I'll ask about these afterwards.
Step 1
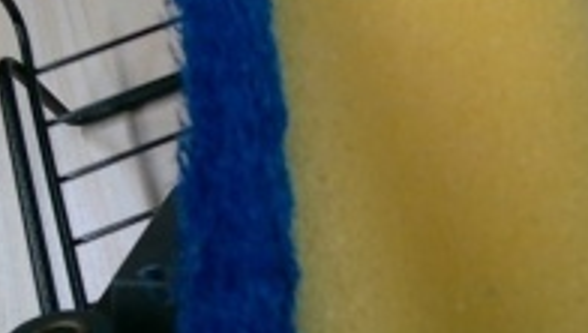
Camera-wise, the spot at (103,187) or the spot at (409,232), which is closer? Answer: The spot at (409,232)
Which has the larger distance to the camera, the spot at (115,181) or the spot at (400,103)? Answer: The spot at (115,181)
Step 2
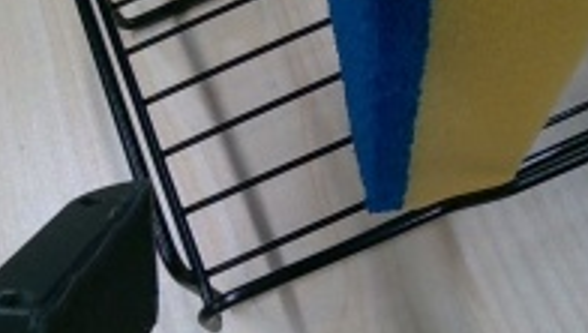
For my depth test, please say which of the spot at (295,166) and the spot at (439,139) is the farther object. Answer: The spot at (295,166)
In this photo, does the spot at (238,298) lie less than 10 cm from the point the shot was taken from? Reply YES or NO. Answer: NO
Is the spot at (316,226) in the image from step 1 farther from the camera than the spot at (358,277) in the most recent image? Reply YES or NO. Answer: NO
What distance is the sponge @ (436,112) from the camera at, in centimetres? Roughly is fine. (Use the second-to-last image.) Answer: 5 cm
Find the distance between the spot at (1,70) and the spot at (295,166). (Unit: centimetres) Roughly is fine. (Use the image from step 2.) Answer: 12 cm
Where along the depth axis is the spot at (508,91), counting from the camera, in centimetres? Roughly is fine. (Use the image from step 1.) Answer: 5 cm
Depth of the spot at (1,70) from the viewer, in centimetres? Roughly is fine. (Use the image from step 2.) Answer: 24 cm
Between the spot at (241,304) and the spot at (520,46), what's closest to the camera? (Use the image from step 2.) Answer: The spot at (520,46)
